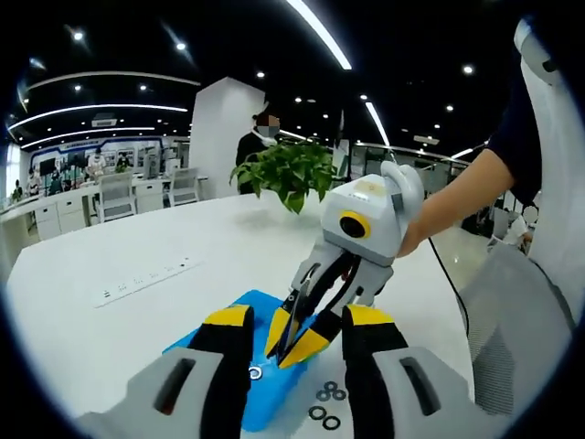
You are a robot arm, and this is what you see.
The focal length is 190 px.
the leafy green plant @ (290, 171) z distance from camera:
0.64 meters
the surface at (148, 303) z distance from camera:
0.24 meters
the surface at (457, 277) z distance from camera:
1.86 meters
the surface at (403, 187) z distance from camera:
0.13 meters
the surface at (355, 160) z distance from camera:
5.32 meters
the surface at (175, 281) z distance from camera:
0.32 meters
